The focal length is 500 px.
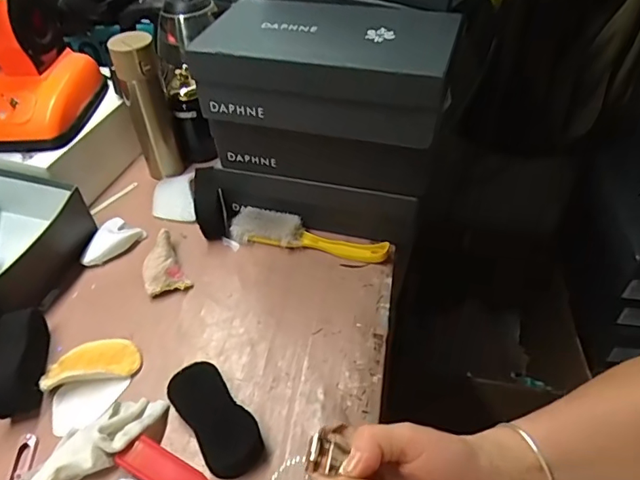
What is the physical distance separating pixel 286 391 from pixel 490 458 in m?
0.29

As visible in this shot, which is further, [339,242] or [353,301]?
[339,242]

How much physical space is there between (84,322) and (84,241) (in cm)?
14.4

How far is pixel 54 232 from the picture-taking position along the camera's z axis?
2.236 ft

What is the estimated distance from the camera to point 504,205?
1044 mm

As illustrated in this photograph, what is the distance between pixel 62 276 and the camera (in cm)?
68.7

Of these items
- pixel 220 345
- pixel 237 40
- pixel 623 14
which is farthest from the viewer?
pixel 623 14

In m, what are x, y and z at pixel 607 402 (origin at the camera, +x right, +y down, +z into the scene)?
(0.203, 0.115, 0.359)

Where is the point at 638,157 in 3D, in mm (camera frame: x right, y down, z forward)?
(649, -168, 1035)

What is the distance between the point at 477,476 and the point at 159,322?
448mm

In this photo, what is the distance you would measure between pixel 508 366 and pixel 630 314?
19.03 inches

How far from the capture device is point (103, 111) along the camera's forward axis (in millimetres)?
794

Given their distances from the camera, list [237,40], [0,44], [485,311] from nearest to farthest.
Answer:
1. [237,40]
2. [0,44]
3. [485,311]

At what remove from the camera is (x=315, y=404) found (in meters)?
0.56

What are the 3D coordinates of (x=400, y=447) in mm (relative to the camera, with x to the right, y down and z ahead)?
(50, 129, 312)

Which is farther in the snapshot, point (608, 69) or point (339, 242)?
point (608, 69)

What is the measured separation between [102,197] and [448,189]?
65.4 centimetres

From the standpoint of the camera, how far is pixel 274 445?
52.8 cm

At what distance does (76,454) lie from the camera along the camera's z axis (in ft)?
1.66

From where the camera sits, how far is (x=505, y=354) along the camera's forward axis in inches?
50.37

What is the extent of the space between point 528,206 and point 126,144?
0.80 meters

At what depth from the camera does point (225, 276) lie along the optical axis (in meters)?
0.69
